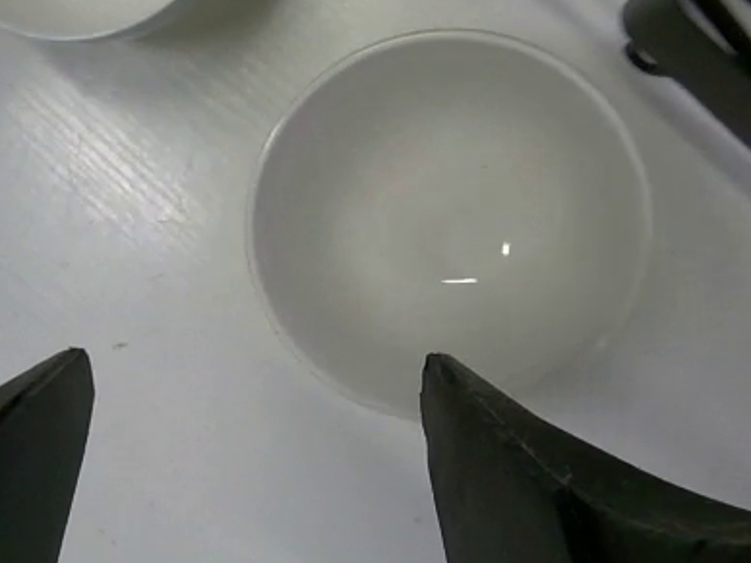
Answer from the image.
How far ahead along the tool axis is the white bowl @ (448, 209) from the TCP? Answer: Approximately 127mm
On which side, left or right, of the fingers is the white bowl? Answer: Right
